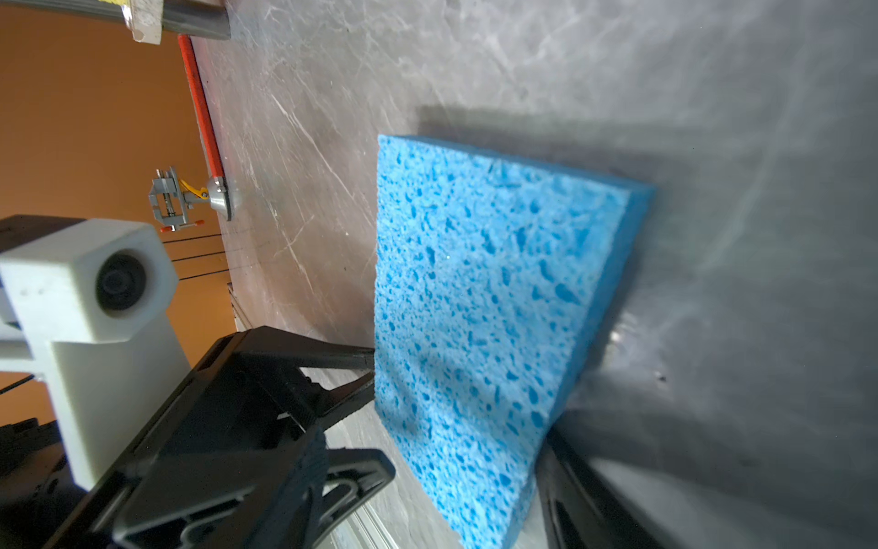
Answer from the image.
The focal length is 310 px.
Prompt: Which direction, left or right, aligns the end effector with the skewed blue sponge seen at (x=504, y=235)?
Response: right

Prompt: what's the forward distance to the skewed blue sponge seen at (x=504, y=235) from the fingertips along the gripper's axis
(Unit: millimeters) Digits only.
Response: 6

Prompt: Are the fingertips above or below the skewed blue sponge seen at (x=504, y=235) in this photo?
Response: below

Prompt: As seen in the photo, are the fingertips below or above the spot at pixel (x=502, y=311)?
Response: below

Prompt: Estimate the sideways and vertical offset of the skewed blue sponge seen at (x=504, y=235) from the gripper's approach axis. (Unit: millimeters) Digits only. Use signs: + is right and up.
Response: 17, 62

